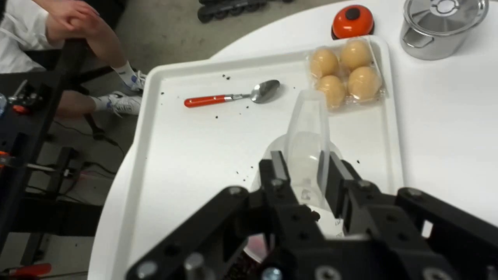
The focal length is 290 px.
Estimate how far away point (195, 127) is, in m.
0.530
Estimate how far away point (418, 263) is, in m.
0.076
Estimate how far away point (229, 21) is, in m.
1.665
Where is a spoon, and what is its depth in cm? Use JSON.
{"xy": [218, 99], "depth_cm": 52.6}
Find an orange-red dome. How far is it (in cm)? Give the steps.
Location: (358, 29)
Edges: (332, 24), (372, 18)
Apparent size = √((372 - 332)² + (24 - 18)²) = 40 px
Real size ≈ 6.5 cm
Distance = focal length × real size / apparent size = 290 × 6.5 / 40 = 47.1 cm
